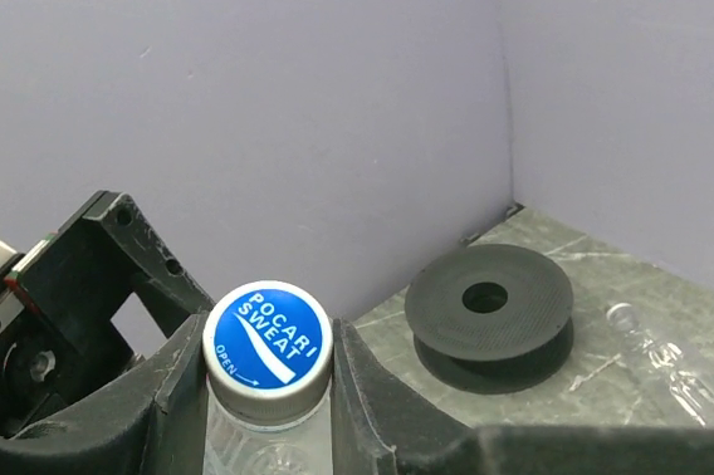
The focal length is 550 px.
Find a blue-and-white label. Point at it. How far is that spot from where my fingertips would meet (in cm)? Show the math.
Where the fingertips would meet: pixel (272, 330), depth ≈ 14.9 cm
Blue-and-white label: pixel (267, 333), depth ≈ 12.1 cm
Ahead = object depth - fingertip depth = 12.1 - 14.9 = -2.8 cm
Right of the fingertips ≈ 0.0 cm
Down from the fingertips ≈ -0.3 cm
Straight-line distance = √(ahead² + right² + down²) = √((-2.8)² + 0.0² + (-0.3)²) = 2.8 cm
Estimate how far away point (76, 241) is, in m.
0.238
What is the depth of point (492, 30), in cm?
74.2
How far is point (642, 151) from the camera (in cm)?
65.3
